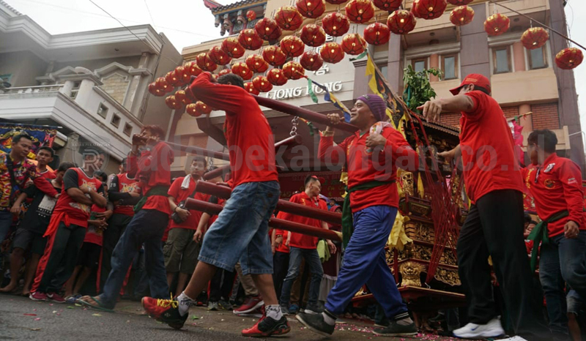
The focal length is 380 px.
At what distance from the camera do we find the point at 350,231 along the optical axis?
3061 mm

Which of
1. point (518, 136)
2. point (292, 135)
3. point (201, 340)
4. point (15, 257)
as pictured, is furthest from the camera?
point (518, 136)

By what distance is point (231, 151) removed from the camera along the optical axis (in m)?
2.88

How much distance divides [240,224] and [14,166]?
4.00 m

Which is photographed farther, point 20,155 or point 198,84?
point 20,155

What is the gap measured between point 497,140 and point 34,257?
16.9 feet

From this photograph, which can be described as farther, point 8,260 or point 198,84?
point 8,260

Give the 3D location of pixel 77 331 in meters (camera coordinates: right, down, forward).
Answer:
(-1.17, 0.87, 2.04)

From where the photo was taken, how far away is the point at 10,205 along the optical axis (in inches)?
187

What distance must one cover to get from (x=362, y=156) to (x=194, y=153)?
174cm

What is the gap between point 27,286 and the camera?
172 inches

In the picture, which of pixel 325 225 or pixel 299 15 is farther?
pixel 299 15

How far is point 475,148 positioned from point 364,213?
0.88 meters

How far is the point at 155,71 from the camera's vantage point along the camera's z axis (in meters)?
17.3

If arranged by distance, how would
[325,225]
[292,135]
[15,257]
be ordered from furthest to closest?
1. [325,225]
2. [15,257]
3. [292,135]

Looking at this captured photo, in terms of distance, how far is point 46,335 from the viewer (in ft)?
6.16

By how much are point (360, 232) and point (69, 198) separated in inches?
143

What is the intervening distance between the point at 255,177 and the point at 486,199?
1.50 meters

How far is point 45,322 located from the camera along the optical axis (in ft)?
7.54

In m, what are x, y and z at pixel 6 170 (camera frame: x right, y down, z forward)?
(-3.69, 0.00, 4.84)

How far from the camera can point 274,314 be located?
249 cm

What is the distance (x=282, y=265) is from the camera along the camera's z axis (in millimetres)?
5836

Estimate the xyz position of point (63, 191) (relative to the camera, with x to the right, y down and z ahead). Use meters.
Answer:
(-2.79, 0.25, 4.57)
